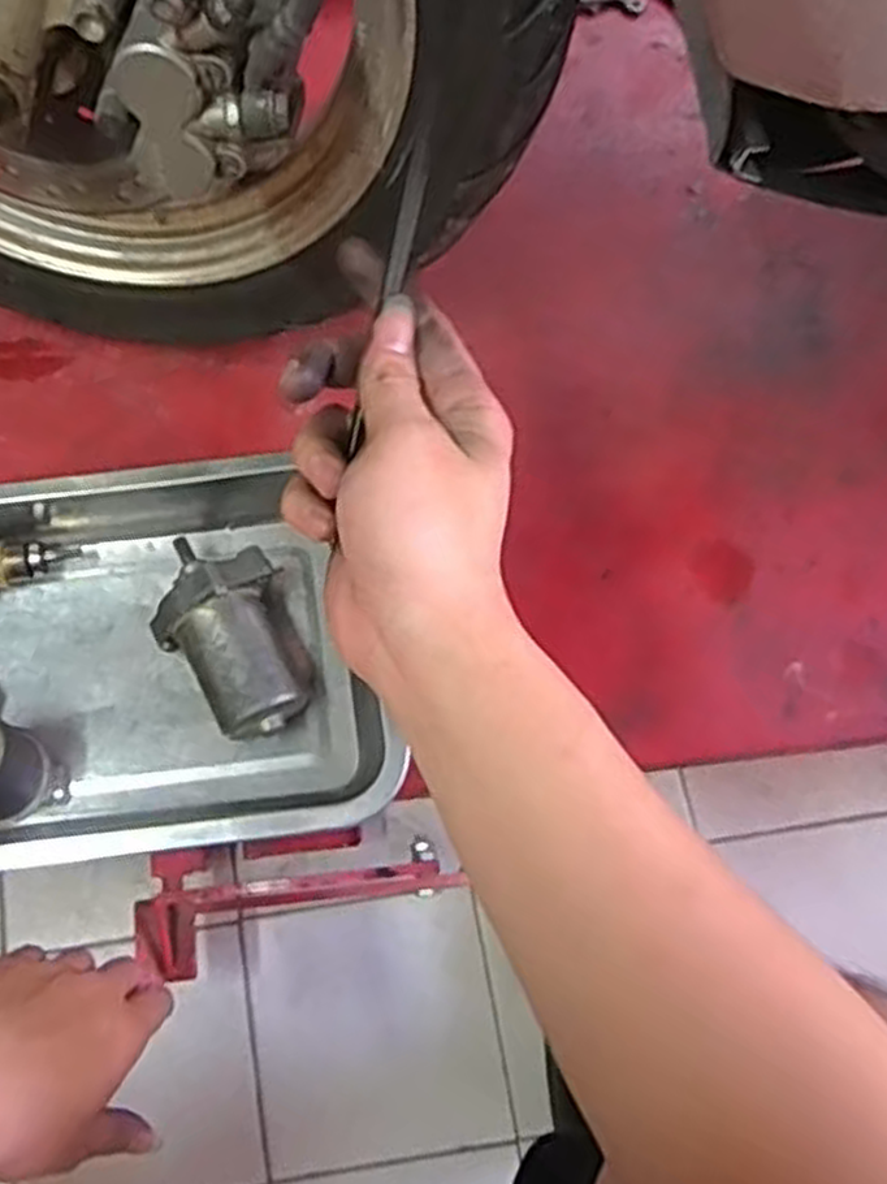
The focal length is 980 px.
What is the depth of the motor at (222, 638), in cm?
54.7
